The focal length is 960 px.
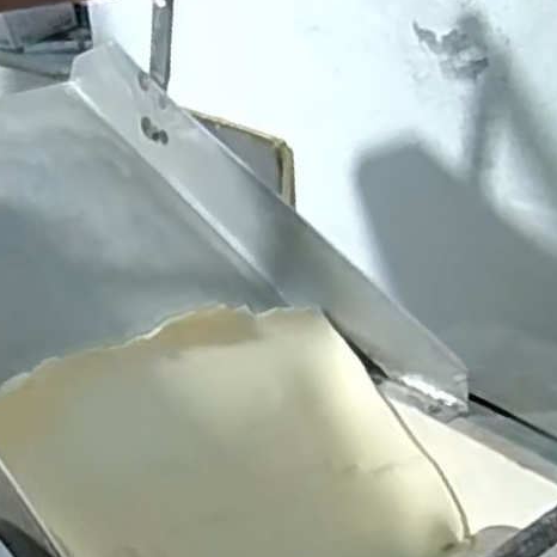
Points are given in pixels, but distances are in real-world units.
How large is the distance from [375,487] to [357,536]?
1.37 inches

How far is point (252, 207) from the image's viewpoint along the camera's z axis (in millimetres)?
728

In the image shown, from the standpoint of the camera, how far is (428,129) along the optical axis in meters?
0.959

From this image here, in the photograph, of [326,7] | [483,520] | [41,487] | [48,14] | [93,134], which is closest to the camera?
[41,487]

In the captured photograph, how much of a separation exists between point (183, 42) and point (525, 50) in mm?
449

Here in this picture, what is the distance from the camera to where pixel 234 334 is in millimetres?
672

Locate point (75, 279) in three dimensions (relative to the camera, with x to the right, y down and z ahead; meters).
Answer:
(-0.147, 0.000, 0.684)

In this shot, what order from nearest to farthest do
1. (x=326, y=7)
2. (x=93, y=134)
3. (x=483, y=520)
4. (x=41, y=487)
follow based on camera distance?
1. (x=41, y=487)
2. (x=483, y=520)
3. (x=93, y=134)
4. (x=326, y=7)

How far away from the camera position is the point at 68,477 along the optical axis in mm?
549

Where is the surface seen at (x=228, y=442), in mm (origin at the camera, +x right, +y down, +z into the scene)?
(-33, 107, 625)

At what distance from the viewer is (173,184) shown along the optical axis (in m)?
0.787

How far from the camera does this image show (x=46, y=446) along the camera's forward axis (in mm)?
553

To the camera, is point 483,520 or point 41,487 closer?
point 41,487

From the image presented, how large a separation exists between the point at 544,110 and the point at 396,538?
0.425m

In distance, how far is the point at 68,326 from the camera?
0.638m

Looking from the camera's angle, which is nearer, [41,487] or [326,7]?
[41,487]

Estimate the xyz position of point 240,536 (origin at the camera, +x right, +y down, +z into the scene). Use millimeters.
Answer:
(-24, 160, 596)

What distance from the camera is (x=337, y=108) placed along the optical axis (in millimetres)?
1039

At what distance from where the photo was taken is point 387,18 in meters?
0.957

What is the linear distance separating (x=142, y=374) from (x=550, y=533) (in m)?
0.268

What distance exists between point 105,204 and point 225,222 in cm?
9.6

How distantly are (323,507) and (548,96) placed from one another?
43.3cm
